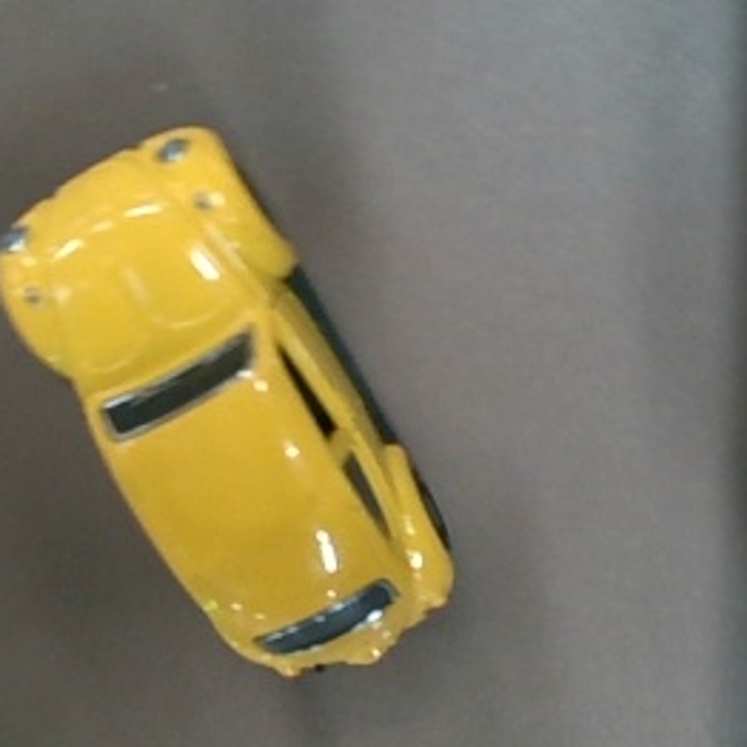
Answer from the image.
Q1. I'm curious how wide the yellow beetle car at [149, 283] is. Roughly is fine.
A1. 5 cm.

